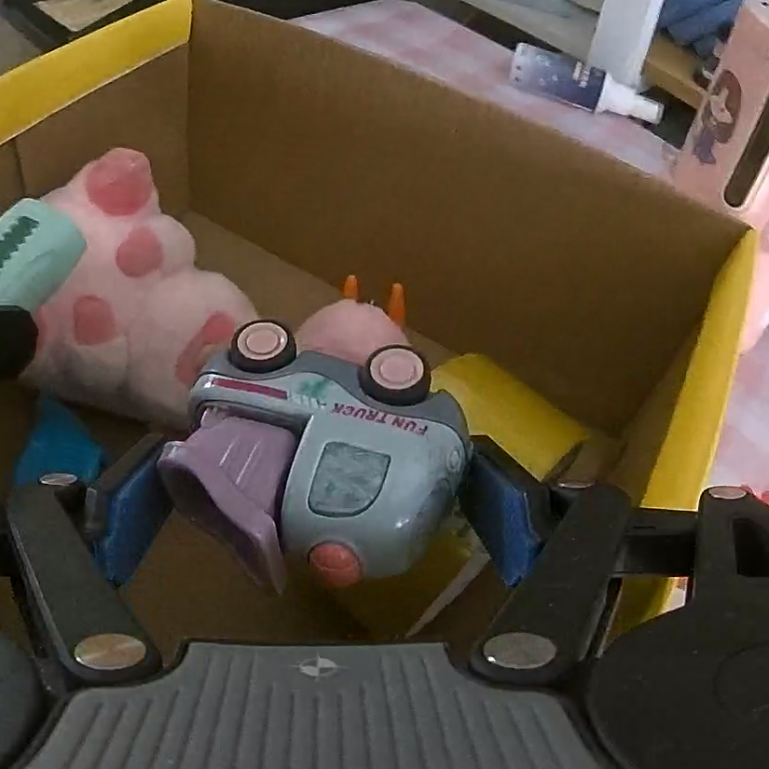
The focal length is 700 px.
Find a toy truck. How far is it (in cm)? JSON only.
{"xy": [338, 458], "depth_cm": 11.4}
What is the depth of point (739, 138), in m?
0.244
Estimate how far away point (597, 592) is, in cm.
6.4
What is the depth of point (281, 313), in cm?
30.2
